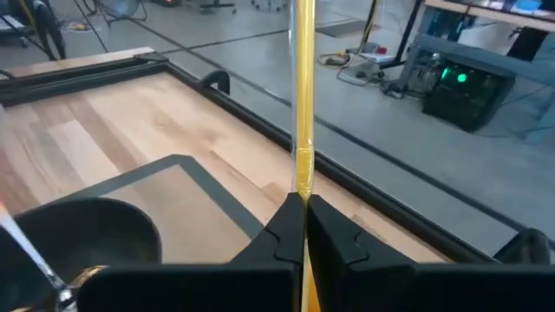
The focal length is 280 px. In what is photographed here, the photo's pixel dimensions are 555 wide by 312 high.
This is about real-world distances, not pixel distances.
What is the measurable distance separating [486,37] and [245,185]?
9.788 feet

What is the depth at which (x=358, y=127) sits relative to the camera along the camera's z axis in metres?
2.488

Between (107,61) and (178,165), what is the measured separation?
1.489 feet

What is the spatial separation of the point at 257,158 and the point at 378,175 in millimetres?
1710

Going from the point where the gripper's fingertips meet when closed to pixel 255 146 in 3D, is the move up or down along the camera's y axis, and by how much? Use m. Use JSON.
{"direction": "up", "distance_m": 0.038}

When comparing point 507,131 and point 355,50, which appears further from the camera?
point 355,50

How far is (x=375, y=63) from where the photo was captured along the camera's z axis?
351.7 cm

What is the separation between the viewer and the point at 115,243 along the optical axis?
0.906ft

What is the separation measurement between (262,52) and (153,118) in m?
3.494

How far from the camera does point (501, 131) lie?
263.8cm

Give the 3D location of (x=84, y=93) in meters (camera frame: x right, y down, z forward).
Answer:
(-0.393, -0.132, 0.570)

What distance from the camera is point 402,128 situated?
2.531 meters

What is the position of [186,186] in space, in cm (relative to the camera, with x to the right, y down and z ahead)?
(-12.9, 4.0, 39.4)

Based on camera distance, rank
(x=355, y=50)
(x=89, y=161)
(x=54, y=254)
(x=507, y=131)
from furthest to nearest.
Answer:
1. (x=355, y=50)
2. (x=507, y=131)
3. (x=89, y=161)
4. (x=54, y=254)

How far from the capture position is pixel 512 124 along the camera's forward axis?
2.761m

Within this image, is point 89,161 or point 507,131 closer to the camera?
point 89,161

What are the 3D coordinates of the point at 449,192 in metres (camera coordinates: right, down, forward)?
(1.157, 0.235, 1.909)

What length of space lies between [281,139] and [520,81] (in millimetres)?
3394

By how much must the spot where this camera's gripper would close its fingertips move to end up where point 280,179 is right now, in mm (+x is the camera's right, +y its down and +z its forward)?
(-8, 14, 316)

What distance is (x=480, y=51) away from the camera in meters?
2.351

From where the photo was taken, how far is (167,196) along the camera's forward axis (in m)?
0.378

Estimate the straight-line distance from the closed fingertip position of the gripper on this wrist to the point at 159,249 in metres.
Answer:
0.183

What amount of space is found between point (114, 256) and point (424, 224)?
0.362m

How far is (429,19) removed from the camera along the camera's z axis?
2550mm

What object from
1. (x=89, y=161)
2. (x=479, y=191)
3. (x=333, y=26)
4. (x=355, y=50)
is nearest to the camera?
(x=89, y=161)

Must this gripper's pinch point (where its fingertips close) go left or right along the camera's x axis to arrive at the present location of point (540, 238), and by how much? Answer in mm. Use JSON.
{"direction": "right", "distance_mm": 304}

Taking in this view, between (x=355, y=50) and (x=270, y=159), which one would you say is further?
(x=355, y=50)
